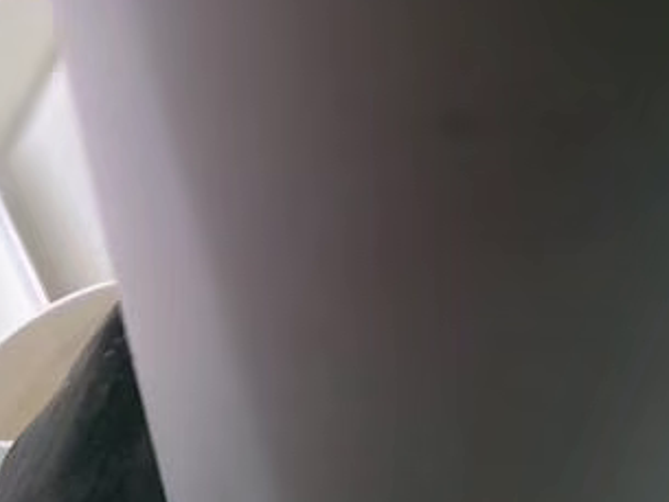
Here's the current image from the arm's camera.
What is the distance between the camera and the point at (x=64, y=450)? Report lengths in cm. Answer in a sentence.
Answer: It's roughly 6.3 centimetres from the lens.
How far does the camera sit from the point at (x=628, y=152)? Report lengths in cm. Answer in a sentence.
Answer: The camera is 4.7 centimetres from the point at (x=628, y=152).
10 centimetres: is the point at (x=433, y=172) farther than that from the camera? (Y/N)
Answer: N.
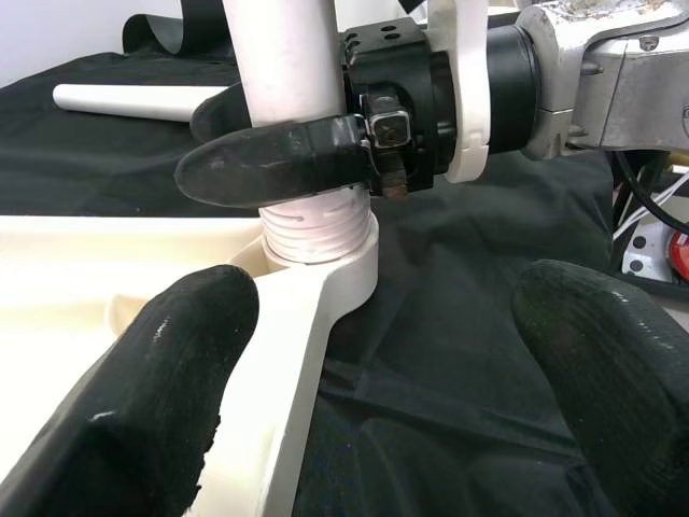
What is the distance between the camera and the point at (x=515, y=500)? Report lengths in cm. Answer in a sentence.
Answer: It's roughly 14.5 centimetres from the lens.
How far does the camera sit from the point at (x=624, y=418)? Report lengths in cm. Answer in a sentence.
Answer: The camera is 6.5 centimetres from the point at (x=624, y=418).
20 centimetres: is the point at (x=194, y=420) farther than that from the camera? (Y/N)
Answer: N.
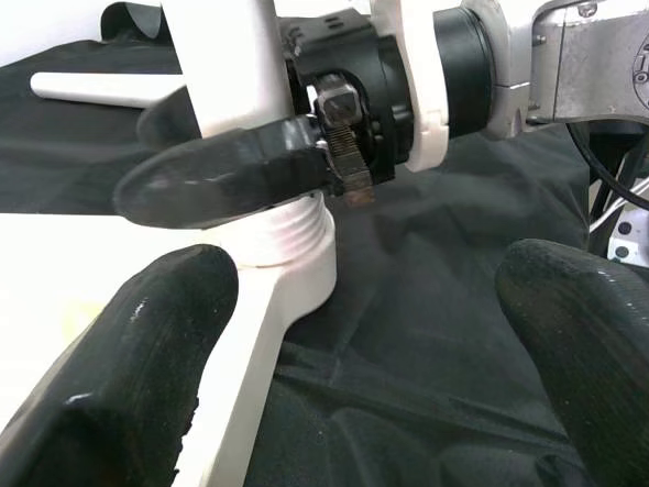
What is the distance between the camera and the point at (x=202, y=296)? Report lengths in cm. Answer in a sentence.
Answer: It's roughly 8.4 centimetres from the lens.
How far does the camera sit from the point at (x=438, y=273)? Report lengths in cm. Answer in a sentence.
Answer: The camera is 23.1 centimetres from the point at (x=438, y=273).
3.5 centimetres: is the point at (x=165, y=272) farther than that from the camera? (Y/N)
Answer: Y.
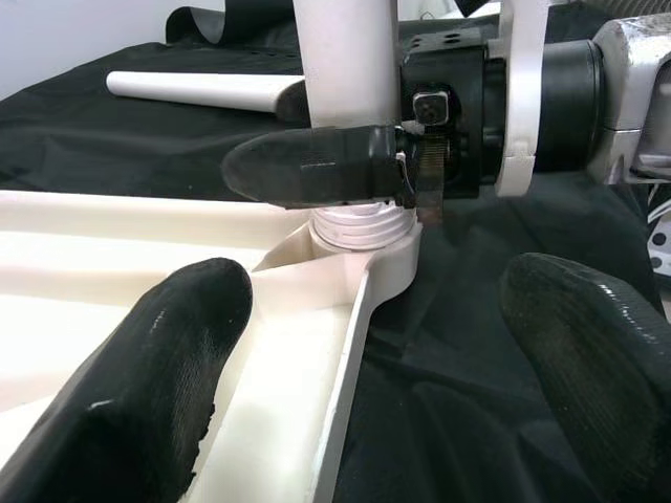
What is the distance between the camera and the point at (x=494, y=390)? Report lengths in cm. Answer in a sentence.
Answer: It's roughly 16.8 centimetres from the lens.
How far does the camera sit from the point at (x=187, y=319)? Report lengths in cm. Answer in a sentence.
Answer: The camera is 7.0 centimetres from the point at (x=187, y=319).
8 centimetres: is the point at (x=564, y=161) farther than that from the camera? (Y/N)
Answer: Y.
